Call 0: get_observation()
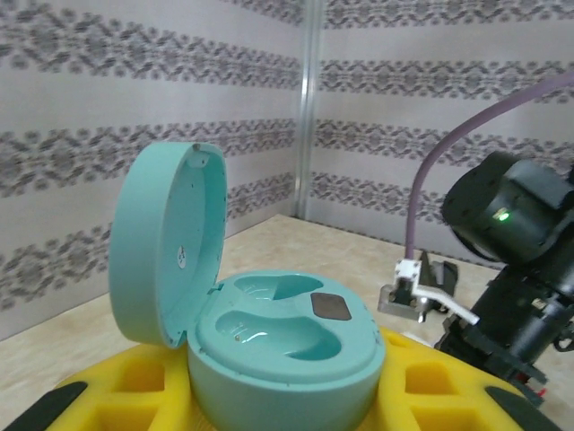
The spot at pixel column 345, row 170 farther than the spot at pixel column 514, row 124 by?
211mm.

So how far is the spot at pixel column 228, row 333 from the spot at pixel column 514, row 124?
769mm.

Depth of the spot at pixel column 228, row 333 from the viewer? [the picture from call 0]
72mm.

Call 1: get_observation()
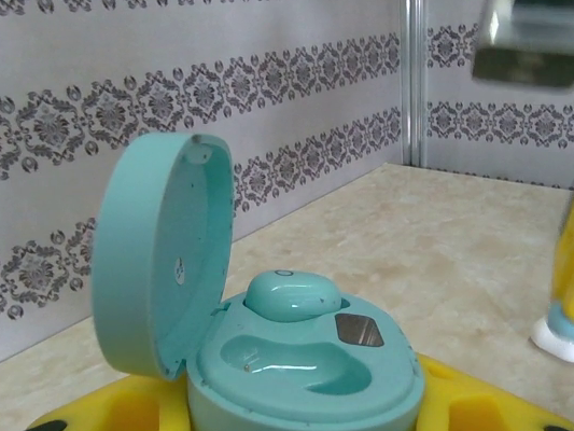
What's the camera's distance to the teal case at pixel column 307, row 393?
57mm.

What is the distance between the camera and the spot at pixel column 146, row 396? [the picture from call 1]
67mm.

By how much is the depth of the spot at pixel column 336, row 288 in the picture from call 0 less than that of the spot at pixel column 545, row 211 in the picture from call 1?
469mm.

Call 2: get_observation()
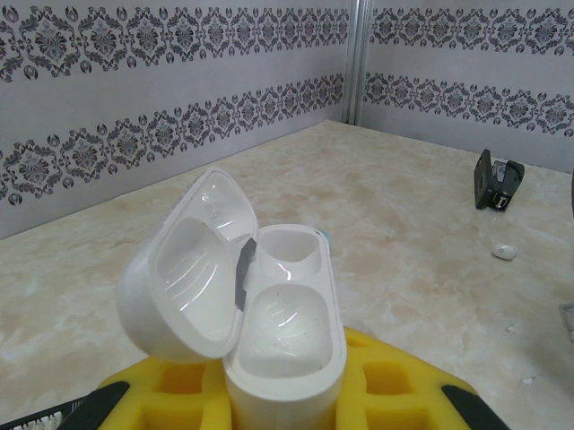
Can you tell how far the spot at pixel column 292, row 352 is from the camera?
65mm.

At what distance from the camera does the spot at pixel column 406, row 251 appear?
394mm.

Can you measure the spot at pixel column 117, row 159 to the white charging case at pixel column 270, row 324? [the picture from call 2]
489mm.

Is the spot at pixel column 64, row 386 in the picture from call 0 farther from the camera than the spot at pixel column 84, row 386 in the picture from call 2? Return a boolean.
False

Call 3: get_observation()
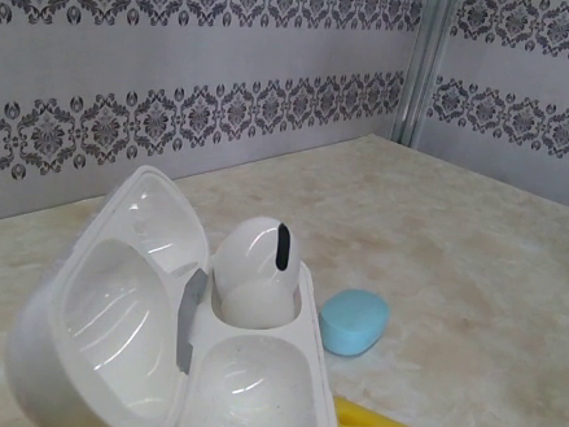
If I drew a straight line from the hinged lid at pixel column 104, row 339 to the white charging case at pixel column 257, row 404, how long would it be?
21mm.

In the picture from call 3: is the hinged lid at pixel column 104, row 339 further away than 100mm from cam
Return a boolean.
False

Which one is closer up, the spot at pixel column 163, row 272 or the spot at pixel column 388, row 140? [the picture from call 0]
The spot at pixel column 163, row 272.

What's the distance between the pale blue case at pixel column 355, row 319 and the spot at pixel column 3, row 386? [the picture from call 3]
230mm.

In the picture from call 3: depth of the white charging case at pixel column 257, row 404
65mm.

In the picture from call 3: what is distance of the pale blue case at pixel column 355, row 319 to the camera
359mm.

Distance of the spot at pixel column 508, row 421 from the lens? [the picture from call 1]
60mm.

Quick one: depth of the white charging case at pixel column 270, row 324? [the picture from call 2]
69mm.

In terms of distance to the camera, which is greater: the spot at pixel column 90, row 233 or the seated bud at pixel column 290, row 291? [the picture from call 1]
The spot at pixel column 90, row 233.

